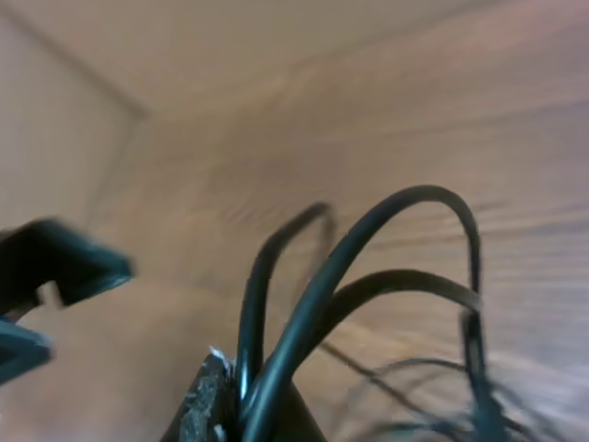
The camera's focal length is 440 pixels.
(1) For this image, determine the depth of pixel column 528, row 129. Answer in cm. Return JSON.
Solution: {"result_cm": 39.3}
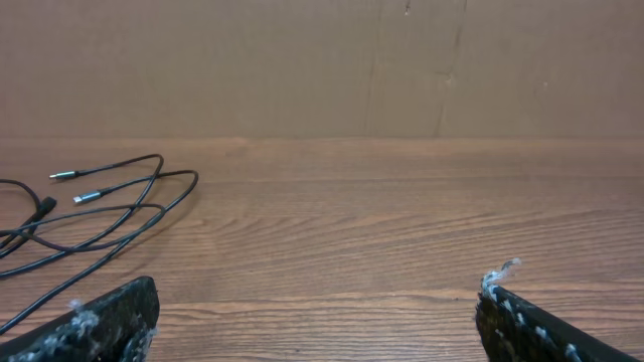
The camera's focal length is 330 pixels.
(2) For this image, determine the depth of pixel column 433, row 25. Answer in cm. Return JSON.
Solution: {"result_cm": 54.8}
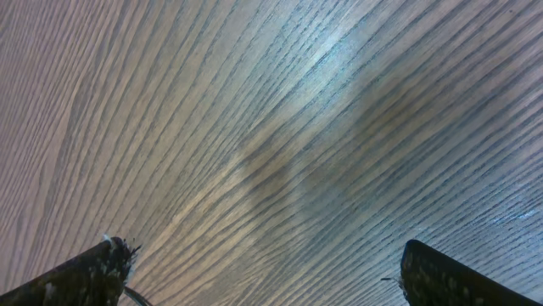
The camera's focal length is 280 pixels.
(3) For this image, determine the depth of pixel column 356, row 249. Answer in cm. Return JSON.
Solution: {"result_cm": 16.1}
